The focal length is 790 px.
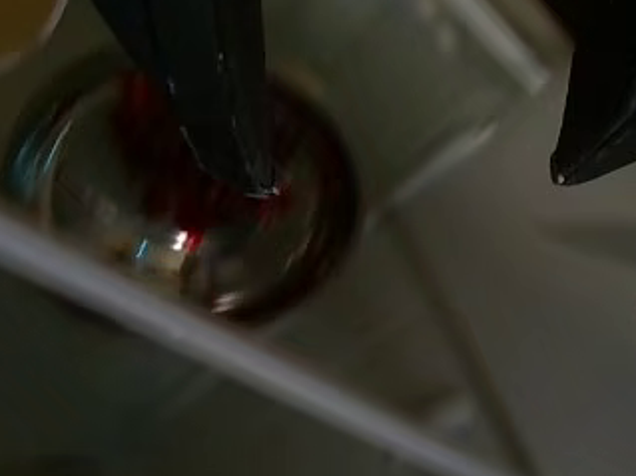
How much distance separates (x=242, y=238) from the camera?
37.2 centimetres

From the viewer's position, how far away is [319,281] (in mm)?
366

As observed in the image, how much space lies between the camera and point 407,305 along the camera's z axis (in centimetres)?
41.0

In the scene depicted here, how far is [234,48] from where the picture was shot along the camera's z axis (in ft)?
0.278

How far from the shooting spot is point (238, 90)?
89 millimetres

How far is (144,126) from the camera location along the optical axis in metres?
0.322
